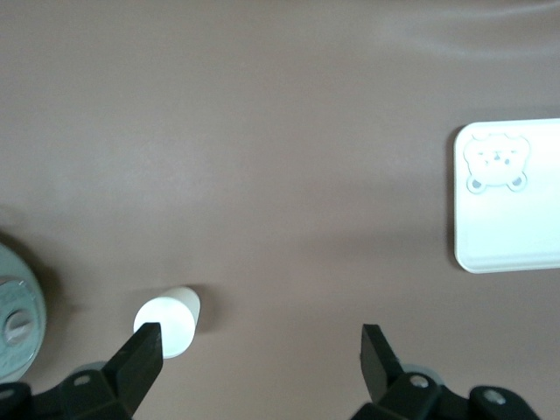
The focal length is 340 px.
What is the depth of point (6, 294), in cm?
41.4
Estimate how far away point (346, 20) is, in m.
0.477
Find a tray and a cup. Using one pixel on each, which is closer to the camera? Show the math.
Tray: at (507, 198), depth ≈ 50.6 cm
Cup: at (170, 317), depth ≈ 42.2 cm
Depths: 42.2 < 50.6
Answer: cup
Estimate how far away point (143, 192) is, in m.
0.489
